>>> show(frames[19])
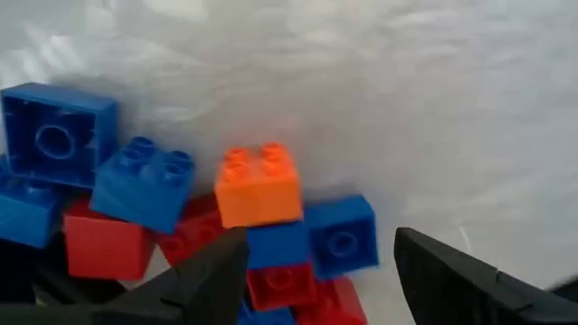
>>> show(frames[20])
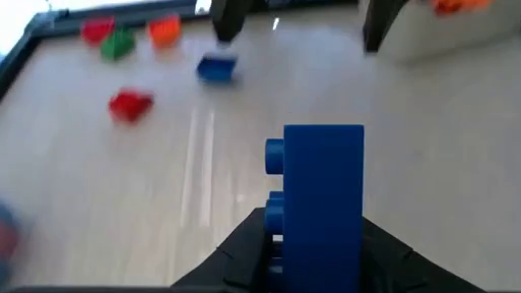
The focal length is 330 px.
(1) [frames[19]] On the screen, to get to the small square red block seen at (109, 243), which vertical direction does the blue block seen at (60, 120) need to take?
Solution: Down.
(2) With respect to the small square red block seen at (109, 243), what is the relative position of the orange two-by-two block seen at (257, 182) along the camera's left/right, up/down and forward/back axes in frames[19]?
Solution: Right 5.9 cm / up 2.4 cm / back 1.1 cm.
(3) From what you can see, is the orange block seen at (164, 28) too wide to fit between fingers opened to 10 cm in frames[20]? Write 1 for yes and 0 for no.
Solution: 0
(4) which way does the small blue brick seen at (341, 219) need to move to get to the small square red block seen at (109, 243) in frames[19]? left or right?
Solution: Left.
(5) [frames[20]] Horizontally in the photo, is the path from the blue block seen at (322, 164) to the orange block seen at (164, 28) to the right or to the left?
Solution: Left.
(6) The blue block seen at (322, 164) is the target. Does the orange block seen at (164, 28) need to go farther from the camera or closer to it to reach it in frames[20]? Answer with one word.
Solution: Closer.
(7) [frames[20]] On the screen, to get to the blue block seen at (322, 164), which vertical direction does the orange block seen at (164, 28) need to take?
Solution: Down.
